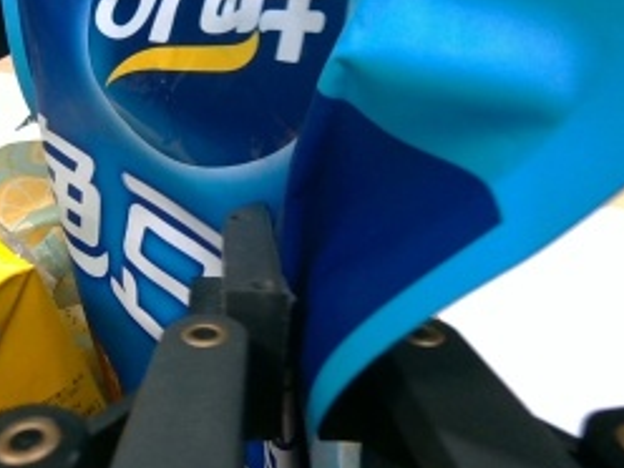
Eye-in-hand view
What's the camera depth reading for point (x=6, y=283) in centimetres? about 9.3 cm
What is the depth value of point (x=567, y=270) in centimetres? about 32.9 cm
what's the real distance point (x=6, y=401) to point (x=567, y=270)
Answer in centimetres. about 30.2 cm
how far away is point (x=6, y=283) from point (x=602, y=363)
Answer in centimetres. about 27.5 cm
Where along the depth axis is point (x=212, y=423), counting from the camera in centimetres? about 5.5 cm
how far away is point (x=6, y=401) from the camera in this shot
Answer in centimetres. about 10.4 cm
